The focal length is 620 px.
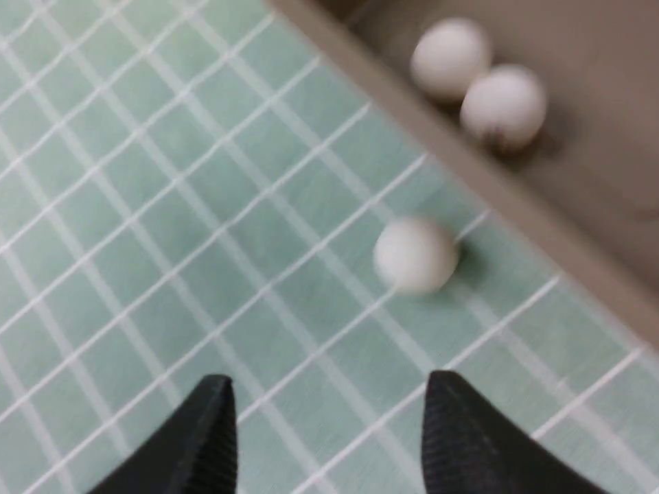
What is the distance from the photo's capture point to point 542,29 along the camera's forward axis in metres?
0.372

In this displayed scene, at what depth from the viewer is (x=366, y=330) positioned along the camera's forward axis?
33.5cm

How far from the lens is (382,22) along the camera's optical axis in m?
0.394

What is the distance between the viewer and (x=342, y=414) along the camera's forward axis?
0.323 meters

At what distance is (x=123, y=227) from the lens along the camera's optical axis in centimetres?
39.6

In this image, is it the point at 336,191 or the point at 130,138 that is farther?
the point at 130,138

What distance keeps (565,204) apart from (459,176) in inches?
3.84

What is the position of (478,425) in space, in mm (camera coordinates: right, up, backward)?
(22, -26, -93)

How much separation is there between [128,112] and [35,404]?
0.201 metres

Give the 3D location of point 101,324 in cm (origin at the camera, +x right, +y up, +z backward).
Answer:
(-13.9, -4.7, -37.3)

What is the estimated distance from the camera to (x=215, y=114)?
0.411 meters

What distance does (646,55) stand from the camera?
35.2cm

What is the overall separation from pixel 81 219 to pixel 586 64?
0.322 m

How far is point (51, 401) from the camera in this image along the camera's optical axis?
1.194 ft

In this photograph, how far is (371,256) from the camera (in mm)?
350

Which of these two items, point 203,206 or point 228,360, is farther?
point 203,206

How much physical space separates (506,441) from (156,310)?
0.308 metres

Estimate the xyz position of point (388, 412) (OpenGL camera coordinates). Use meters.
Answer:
(0.030, -0.085, -0.318)

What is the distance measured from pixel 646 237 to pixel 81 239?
1.076ft

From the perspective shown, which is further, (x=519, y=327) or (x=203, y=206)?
(x=203, y=206)

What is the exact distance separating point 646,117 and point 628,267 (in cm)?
8.5

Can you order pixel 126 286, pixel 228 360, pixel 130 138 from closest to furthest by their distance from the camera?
pixel 228 360
pixel 126 286
pixel 130 138

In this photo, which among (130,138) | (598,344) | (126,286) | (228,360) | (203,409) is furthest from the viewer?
(130,138)
